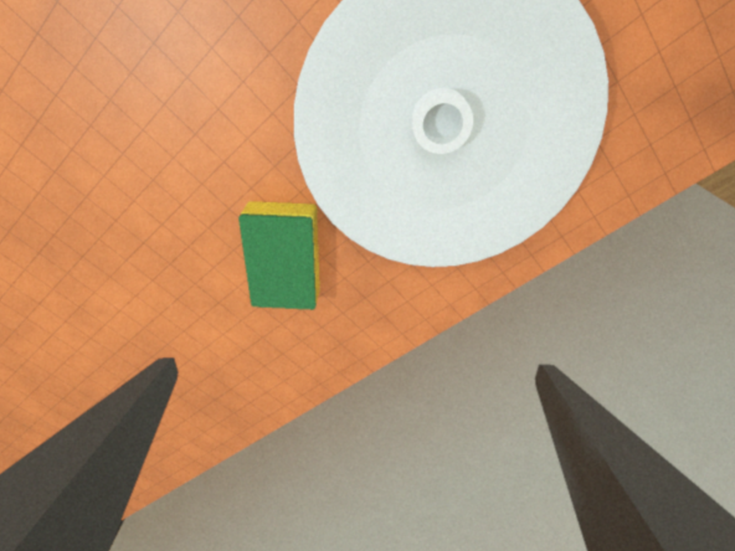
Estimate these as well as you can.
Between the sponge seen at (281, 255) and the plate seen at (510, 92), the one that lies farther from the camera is the sponge.
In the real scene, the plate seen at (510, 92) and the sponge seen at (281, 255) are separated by 0.240 metres, point to point.
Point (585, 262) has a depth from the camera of 0.895 metres.
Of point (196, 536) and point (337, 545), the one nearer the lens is point (337, 545).
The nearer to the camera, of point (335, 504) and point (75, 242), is point (75, 242).
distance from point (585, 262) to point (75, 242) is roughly 0.864 metres
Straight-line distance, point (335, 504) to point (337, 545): 0.086 metres.
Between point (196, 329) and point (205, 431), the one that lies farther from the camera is point (205, 431).
